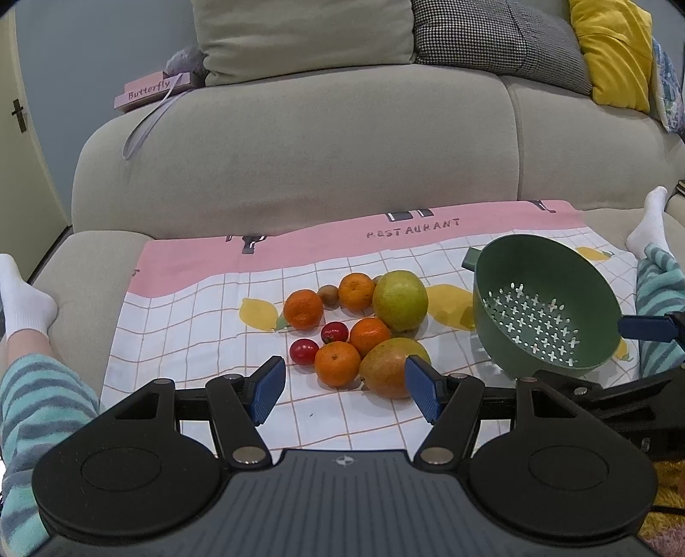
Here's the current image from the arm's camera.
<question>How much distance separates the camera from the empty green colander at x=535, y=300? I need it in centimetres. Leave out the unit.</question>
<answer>38.8</answer>
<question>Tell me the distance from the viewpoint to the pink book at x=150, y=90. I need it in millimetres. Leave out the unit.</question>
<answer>487</answer>
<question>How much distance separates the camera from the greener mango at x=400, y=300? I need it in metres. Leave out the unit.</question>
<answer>0.343</answer>
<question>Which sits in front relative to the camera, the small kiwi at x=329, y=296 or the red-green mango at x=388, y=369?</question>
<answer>red-green mango</answer>
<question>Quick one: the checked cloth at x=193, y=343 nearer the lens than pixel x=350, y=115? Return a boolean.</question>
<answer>true</answer>
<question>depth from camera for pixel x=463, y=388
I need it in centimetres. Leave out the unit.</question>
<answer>9.2</answer>
